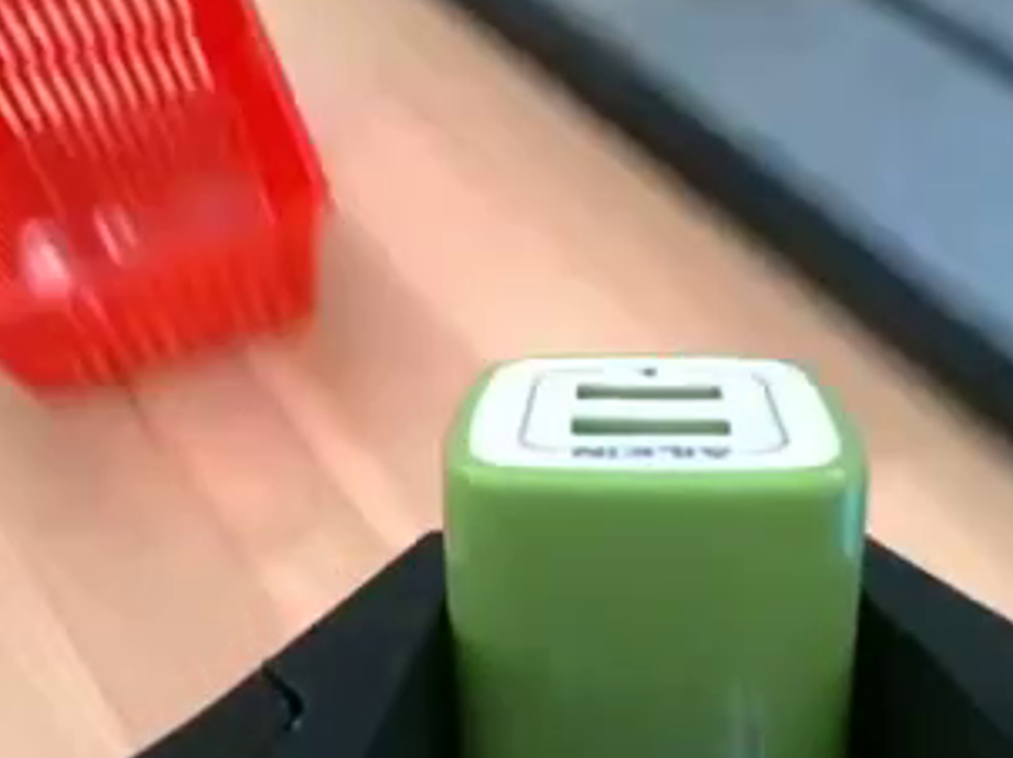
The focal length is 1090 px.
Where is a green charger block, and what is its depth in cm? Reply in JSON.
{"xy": [652, 471], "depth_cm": 7.8}
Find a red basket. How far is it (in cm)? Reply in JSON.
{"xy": [115, 186], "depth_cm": 38.4}
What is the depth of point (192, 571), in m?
0.301
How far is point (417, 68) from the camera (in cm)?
42.5
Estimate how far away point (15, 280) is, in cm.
35.5
